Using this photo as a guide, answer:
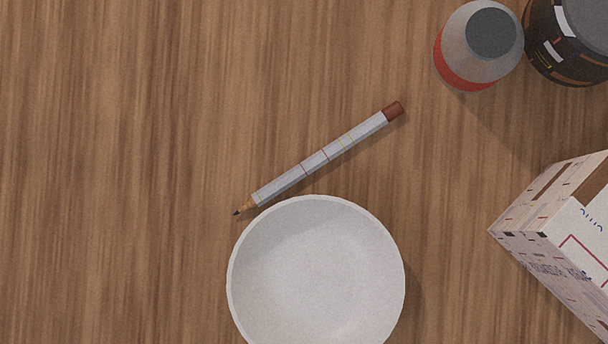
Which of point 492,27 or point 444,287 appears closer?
point 492,27

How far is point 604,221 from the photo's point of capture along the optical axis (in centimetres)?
69.6

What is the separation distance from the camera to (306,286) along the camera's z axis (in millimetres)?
895

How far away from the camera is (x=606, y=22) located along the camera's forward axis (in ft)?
2.486

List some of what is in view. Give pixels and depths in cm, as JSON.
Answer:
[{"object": "bottle", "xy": [477, 46], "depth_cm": 79.5}]

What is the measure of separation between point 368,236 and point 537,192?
11.8cm

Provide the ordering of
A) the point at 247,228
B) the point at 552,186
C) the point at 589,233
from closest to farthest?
the point at 589,233 < the point at 552,186 < the point at 247,228

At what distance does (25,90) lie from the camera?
2.968 feet

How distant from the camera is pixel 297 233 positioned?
895mm

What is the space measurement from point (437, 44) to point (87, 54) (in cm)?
23.2

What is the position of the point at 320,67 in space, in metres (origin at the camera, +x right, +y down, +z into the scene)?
(0.011, -0.069, 0.905)

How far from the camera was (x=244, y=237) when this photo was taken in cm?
87.5

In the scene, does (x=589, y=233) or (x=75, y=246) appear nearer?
(x=589, y=233)

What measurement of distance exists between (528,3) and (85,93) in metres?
0.296

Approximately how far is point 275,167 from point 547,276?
0.192 meters

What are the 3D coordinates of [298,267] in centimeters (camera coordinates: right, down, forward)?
(-0.4, 6.3, 89.6)

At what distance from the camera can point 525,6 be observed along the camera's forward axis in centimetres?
89.8

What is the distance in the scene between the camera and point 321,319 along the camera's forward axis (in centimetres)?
89.4
